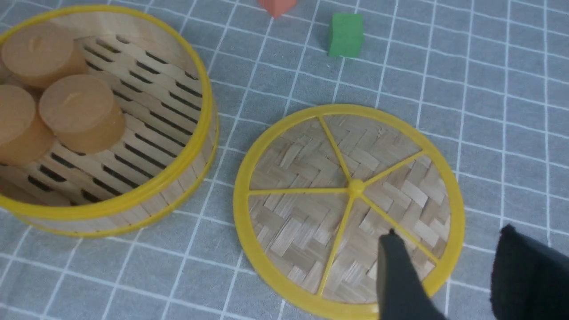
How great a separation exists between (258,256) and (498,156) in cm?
28.1

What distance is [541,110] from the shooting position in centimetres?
46.4

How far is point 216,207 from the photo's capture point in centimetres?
40.3

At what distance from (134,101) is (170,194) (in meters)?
0.109

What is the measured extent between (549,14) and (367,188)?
1.206 ft

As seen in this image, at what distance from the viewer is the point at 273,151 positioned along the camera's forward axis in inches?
16.01

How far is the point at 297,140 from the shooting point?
41.3cm

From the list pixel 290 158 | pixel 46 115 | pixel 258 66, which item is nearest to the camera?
pixel 46 115

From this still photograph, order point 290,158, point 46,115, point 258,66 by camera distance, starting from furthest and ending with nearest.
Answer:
1. point 258,66
2. point 290,158
3. point 46,115

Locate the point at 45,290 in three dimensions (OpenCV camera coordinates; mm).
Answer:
(-214, 114, 362)

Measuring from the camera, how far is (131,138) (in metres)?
0.383

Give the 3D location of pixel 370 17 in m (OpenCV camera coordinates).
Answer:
(0.109, -0.184, 0.509)

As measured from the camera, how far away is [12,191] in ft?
1.149

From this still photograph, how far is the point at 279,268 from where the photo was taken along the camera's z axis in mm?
360

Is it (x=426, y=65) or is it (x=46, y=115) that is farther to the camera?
(x=426, y=65)

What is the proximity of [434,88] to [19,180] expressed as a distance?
1.433ft

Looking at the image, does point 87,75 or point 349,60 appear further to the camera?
point 349,60

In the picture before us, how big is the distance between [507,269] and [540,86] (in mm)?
458

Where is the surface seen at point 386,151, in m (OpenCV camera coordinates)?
(0.103, -0.011, 0.409)

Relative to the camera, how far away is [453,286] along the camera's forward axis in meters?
0.380

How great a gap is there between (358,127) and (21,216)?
318 mm

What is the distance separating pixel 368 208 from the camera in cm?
38.1

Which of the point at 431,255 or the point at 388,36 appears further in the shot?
the point at 388,36
